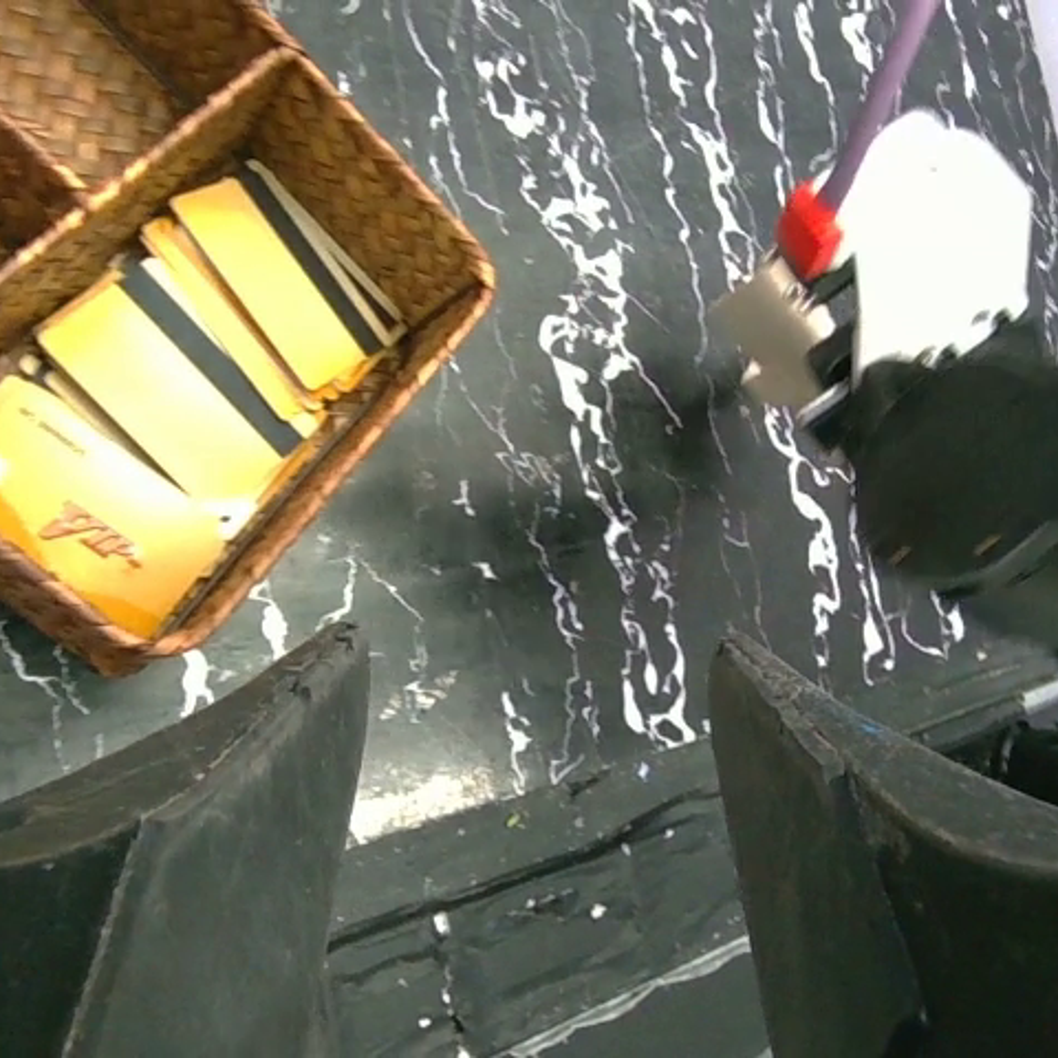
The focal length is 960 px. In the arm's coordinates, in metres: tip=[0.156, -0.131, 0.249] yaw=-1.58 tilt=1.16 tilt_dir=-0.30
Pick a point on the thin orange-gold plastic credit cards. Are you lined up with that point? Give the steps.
Thin orange-gold plastic credit cards: at (162, 375)
Spot straight below the gripper: (188, 692)
Error right in the image ≈ -0.021 m
Error up in the image ≈ 0.112 m
Image right, in the arm's axes = (cos(yaw), sin(yaw)) = (cos(-1.58), sin(-1.58)) = (-0.009, -1.000)
Image up, in the arm's axes = (-sin(yaw), cos(yaw)) = (1.000, -0.009)
Move = error right × image right + error up × image up = -0.021 × (-0.009, -1.000) + 0.112 × (1.000, -0.009) = (0.112, 0.020) m
New position = tip + move = (0.156, -0.131) + (0.112, 0.020) = (0.268, -0.111) m
Length of the move = √(0.112² + 0.020²) = 0.114 m
Lined up (within 0.02 m)? 0.114 ≥ 0.02, so no
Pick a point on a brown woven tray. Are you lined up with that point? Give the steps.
Brown woven tray: at (430, 239)
Spot straight below the gripper: (188, 692)
Error right in the image ≈ 0.062 m
Error up in the image ≈ 0.168 m
Image right, in the arm's axes = (cos(yaw), sin(yaw)) = (cos(-1.58), sin(-1.58)) = (-0.009, -1.000)
Image up, in the arm's axes = (-sin(yaw), cos(yaw)) = (1.000, -0.009)
Move = error right × image right + error up × image up = 0.062 × (-0.009, -1.000) + 0.168 × (1.000, -0.009) = (0.167, -0.064) m
New position = tip + move = (0.156, -0.131) + (0.167, -0.064) = (0.323, -0.195) m
Length of the move = √(0.167² + (-0.064)²) = 0.179 m
Lined up (within 0.02 m)? 0.179 ≥ 0.02, so no
